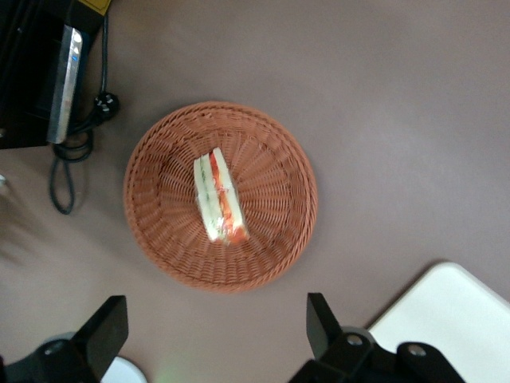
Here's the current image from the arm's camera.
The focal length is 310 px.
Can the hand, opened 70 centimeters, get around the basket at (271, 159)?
yes
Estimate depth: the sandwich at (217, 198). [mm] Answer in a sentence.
The sandwich at (217, 198) lies at roughly 420 millimeters from the camera.
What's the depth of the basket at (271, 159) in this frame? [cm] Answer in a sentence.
The camera is separated from the basket at (271, 159) by 48.6 centimeters.
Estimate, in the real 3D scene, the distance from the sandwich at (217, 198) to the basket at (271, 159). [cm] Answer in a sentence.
In the real scene, the sandwich at (217, 198) and the basket at (271, 159) are separated by 11.7 centimeters, point to point.
